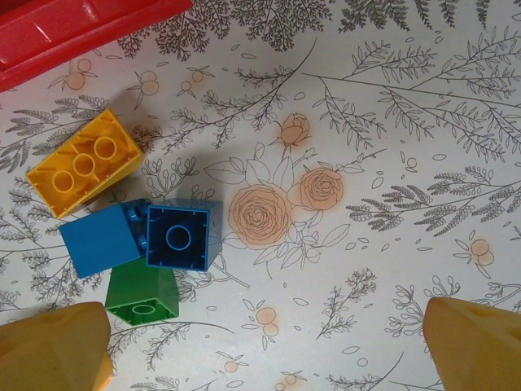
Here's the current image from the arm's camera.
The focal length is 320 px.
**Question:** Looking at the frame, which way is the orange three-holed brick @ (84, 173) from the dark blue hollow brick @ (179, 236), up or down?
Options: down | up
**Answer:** up

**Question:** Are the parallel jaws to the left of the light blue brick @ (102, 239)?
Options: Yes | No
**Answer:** No

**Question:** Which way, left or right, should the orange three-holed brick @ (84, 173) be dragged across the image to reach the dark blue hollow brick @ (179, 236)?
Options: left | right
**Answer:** right

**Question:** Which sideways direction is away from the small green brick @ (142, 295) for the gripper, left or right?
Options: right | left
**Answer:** right

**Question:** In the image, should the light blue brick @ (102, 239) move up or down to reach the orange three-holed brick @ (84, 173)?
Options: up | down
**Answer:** up

